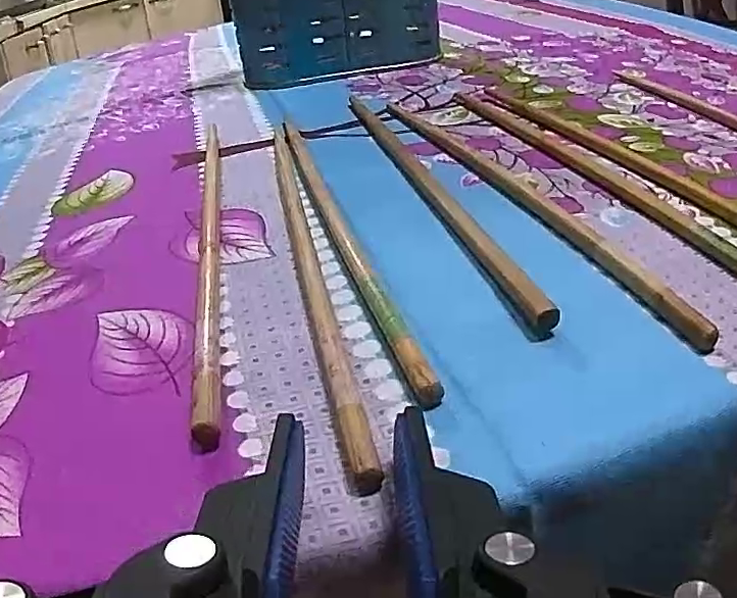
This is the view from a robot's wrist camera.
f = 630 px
Is the gap between the camera and pixel (380, 286) smaller than 40 cm? Write 1 for yes and 0 for no.
1

Please report the distance between the lens and pixel (595, 111). Use cm. A rough figure will do. Tell me briefly.
Approximately 31 cm.

distance from camera to pixel (59, 484) in cm? A rough figure will do. Tell me briefly.
Maybe 13 cm.

For this image, determine the depth of pixel (168, 220). Use cm. A rough figure will do. Tell me briefly.
Its depth is about 25 cm.

Pixel (643, 231) or pixel (231, 43), which one's closer? Tell me briefly.
The nearer one is pixel (643, 231).

